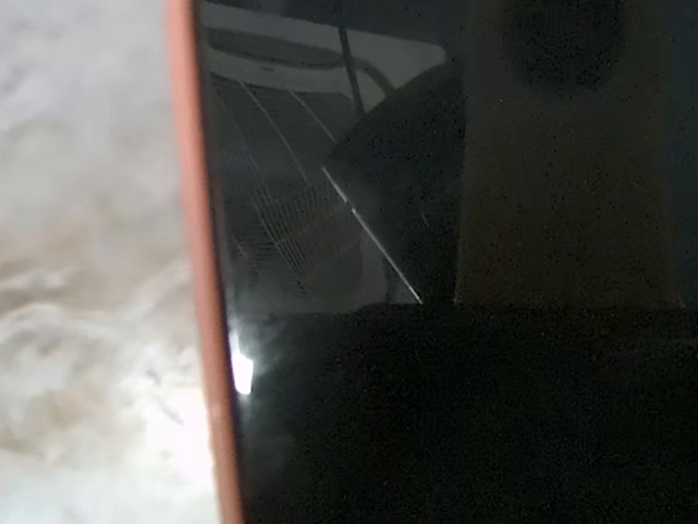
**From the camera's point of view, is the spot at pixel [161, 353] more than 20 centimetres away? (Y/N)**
N

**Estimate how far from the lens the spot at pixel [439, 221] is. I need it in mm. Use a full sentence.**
The camera sees the spot at pixel [439, 221] at a depth of 74 millimetres.

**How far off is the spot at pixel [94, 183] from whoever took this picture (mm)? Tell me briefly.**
The spot at pixel [94, 183] sits 104 millimetres from the camera.

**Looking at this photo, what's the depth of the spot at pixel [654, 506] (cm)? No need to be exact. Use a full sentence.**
The range from the camera to the spot at pixel [654, 506] is 7 centimetres.

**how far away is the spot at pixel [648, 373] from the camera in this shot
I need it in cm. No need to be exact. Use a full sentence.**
The range from the camera to the spot at pixel [648, 373] is 7 centimetres.

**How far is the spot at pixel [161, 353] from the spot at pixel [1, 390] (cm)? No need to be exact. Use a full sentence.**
The segment joining the spot at pixel [161, 353] and the spot at pixel [1, 390] has a length of 2 centimetres.

